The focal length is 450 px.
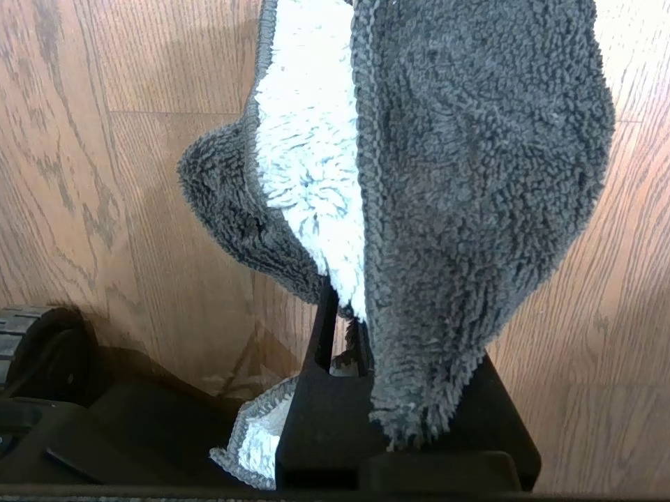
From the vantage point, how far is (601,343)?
52.1 cm

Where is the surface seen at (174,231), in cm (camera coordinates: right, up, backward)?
(-16.8, 2.1, -47.7)

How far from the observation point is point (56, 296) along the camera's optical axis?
515mm

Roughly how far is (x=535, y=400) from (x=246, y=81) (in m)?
0.498

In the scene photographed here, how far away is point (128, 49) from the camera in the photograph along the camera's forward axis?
1.340 feet

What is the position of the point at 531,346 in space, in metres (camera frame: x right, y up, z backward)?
(0.231, -0.112, -0.518)

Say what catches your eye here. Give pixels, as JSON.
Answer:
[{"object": "cloth", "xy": [428, 173]}]

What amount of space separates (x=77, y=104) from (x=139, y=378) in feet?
1.052

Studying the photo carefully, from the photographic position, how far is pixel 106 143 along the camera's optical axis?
0.444 meters

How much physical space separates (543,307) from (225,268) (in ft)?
1.169

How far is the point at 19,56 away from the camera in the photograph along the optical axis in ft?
1.359

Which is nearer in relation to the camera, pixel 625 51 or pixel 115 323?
pixel 625 51

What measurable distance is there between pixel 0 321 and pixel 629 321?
672 mm

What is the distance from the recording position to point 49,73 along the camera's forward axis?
419 mm

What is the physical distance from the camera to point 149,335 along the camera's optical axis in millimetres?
529

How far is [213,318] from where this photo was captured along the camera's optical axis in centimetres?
51.6

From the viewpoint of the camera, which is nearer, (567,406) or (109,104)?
(109,104)
